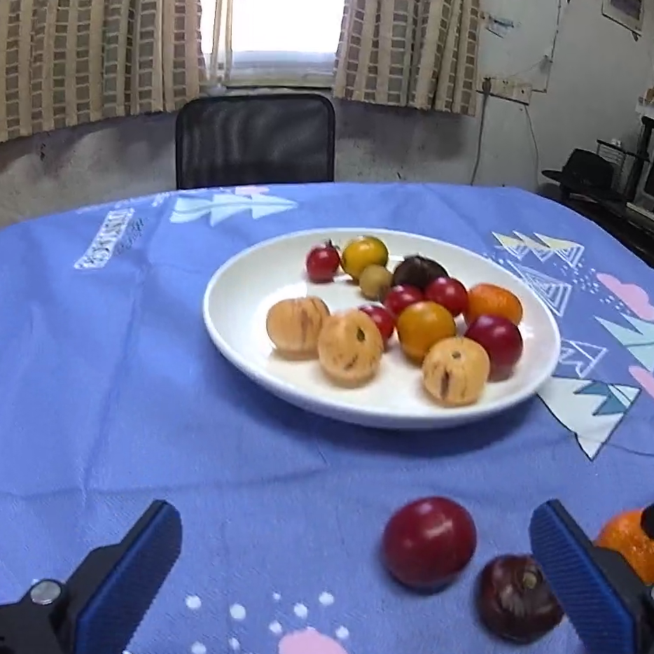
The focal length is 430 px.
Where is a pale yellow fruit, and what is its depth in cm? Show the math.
Pixel: (293, 321)
Edges: (283, 353), (304, 298)
Span in the image = sqrt((304 - 283)**2 + (353 - 298)**2) = 59 px
Real span ~ 3.7 cm
Distance = focal length * real span / span in the image = 430 * 3.7 / 59 = 27.0 cm
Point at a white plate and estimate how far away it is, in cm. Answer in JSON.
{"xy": [267, 274], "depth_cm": 34.6}
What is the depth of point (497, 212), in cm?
55.7
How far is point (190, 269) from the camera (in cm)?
37.1
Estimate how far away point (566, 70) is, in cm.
120.0
